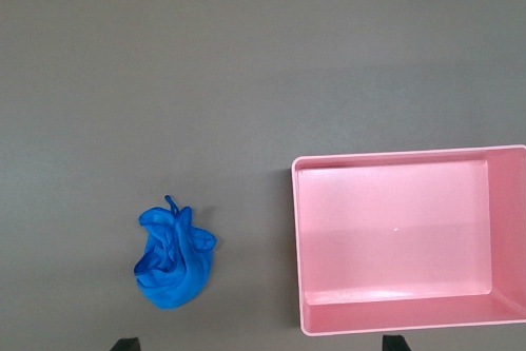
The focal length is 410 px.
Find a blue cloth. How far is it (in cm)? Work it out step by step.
Pixel: (173, 268)
Endpoints: (169, 308), (179, 210)
Size in the image = √((179 - 169)² + (308 - 210)²) = 99 px
Real size ≈ 15.4 cm
Distance from the camera = focal length · real size / size in the image = 410 · 15.4 / 99 = 63.8 cm
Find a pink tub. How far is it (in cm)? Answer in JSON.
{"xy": [414, 240], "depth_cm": 63.8}
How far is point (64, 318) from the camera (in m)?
0.644
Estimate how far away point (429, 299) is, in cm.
63.8
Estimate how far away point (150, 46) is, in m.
0.626
